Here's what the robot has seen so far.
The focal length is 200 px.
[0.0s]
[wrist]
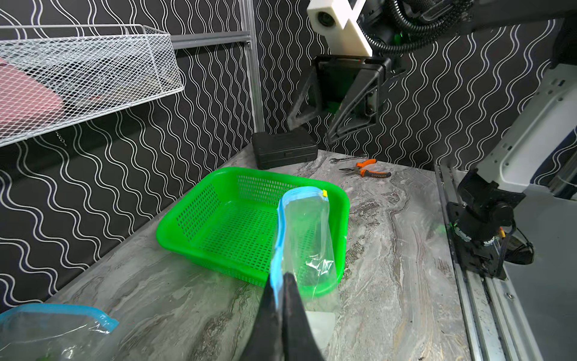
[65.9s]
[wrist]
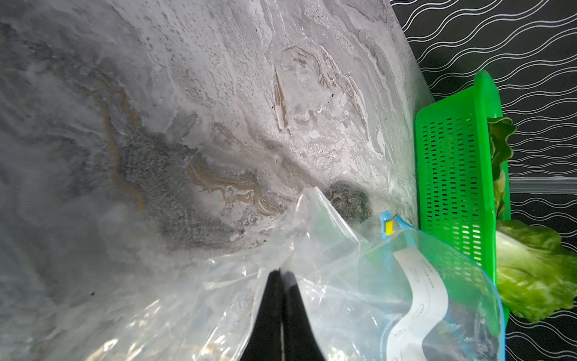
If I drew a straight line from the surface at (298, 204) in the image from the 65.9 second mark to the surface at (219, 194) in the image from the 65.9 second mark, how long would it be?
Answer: 7.5 cm.
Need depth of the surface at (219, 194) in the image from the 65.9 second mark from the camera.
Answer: 14.2 cm.
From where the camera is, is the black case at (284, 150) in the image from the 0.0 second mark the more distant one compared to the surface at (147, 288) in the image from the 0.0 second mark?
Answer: Yes.
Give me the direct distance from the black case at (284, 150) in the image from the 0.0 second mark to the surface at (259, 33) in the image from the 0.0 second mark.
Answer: 45.6 cm.
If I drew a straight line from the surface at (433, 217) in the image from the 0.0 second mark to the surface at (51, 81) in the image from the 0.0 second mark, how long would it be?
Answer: 80.1 cm.
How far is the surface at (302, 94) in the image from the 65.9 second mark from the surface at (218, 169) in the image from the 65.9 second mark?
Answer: 10.9 cm.
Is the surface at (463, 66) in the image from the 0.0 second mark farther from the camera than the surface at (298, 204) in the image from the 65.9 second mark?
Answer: Yes.
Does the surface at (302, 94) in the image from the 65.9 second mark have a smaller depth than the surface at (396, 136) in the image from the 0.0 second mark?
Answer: Yes.
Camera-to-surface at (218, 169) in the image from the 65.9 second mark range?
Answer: 14.3 cm.
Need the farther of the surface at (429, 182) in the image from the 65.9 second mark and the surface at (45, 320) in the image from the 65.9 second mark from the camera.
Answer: The surface at (429, 182) in the image from the 65.9 second mark.
